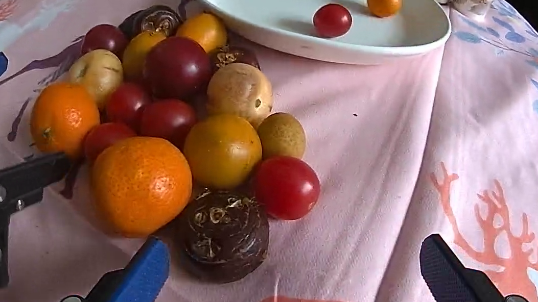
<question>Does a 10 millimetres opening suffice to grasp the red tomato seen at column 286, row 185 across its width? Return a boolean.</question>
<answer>False</answer>
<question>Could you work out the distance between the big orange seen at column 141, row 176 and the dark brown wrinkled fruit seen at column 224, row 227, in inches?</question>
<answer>They're about 1.5 inches apart.</answer>
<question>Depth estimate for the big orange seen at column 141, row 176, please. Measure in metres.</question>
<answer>Somewhere near 0.109 metres.</answer>
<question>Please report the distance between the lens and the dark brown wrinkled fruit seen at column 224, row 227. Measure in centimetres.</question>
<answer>I'd estimate 12.0 centimetres.</answer>
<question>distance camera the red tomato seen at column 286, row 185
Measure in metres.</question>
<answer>The camera is 0.138 metres from the red tomato seen at column 286, row 185.</answer>
